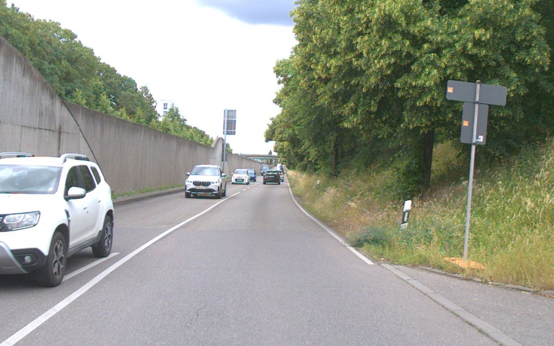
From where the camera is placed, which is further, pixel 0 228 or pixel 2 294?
pixel 0 228

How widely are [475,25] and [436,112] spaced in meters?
2.07

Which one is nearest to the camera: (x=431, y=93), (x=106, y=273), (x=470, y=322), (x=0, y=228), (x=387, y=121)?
(x=470, y=322)

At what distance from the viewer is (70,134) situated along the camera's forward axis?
70.6ft

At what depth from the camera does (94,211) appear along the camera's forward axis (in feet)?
32.0

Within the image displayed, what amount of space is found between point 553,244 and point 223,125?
6559 cm

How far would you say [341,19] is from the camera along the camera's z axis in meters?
16.2

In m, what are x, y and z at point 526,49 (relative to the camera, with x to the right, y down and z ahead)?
(5.69, -2.69, 14.62)

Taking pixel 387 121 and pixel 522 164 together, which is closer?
pixel 522 164

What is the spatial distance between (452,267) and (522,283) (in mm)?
1541

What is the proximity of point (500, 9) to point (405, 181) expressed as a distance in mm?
6140

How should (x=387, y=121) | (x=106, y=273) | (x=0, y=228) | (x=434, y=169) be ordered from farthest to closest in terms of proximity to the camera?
(x=434, y=169)
(x=387, y=121)
(x=106, y=273)
(x=0, y=228)

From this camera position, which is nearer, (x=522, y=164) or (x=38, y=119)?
(x=522, y=164)

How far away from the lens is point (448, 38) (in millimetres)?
14392

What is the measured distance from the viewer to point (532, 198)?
42.7 feet

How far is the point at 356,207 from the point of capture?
20.0 meters

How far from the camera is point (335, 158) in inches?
1509

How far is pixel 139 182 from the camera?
3198cm

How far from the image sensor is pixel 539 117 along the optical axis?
2040cm

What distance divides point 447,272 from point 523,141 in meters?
8.50

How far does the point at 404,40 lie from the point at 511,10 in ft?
8.93

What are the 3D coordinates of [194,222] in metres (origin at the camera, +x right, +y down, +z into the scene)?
(-2.33, 1.32, 17.72)

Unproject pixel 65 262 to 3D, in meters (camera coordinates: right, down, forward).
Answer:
(-2.81, 1.13, 8.35)
